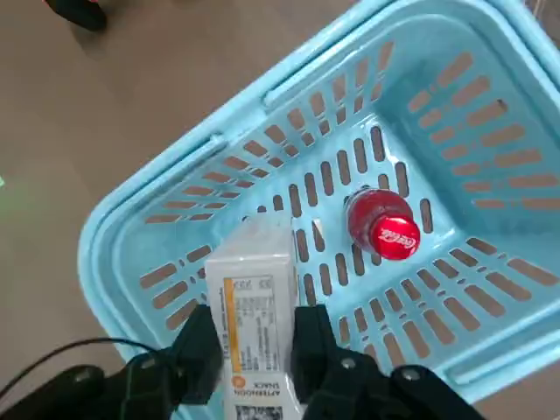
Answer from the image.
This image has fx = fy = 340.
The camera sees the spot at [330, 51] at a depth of 20 centimeters.
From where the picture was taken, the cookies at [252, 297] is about 12 centimeters away.
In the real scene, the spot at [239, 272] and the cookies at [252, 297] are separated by 1 centimeter, point to point.
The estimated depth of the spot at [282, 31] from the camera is 37 centimeters.
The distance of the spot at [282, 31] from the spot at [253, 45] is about 4 centimeters.
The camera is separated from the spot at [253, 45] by 38 centimeters.
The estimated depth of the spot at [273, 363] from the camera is 13 centimeters.
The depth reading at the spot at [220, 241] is 40 centimeters.
